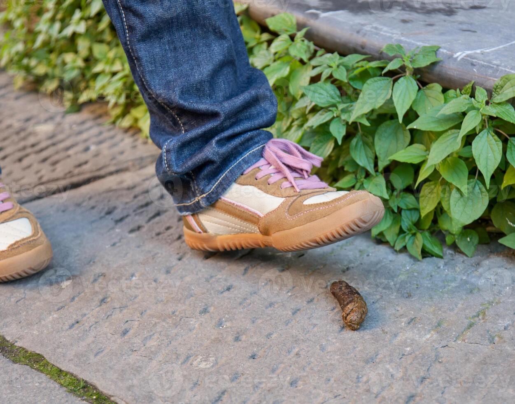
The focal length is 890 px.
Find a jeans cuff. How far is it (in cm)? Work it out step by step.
Location: (222, 182)
Edge pixels: (182, 214), (267, 139)
Size in pixels = sqrt((267 - 182)^2 + (214 - 139)^2) = 113 px
Physical size ≈ 15.4 cm
Depth = focal length * physical size / size in pixels = 890 * 15.4 / 113 = 121.3 cm
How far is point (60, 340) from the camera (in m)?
1.09
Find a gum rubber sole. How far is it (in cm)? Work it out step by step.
Location: (301, 233)
Edge pixels: (189, 246), (381, 218)
Size in pixels = sqrt((381 - 189)^2 + (246 - 218)^2) = 194 px
Physical size ≈ 24.6 cm
Depth = focal length * physical size / size in pixels = 890 * 24.6 / 194 = 112.9 cm
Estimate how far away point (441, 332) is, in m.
1.08
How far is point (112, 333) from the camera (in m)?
1.10
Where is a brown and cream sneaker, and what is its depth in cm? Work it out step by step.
Location: (281, 207)
Edge pixels: (182, 217), (377, 197)
Size in pixels = sqrt((377 - 182)^2 + (217 - 197)^2) = 196 px
Physical size ≈ 26.1 cm
Depth = focal length * physical size / size in pixels = 890 * 26.1 / 196 = 118.5 cm
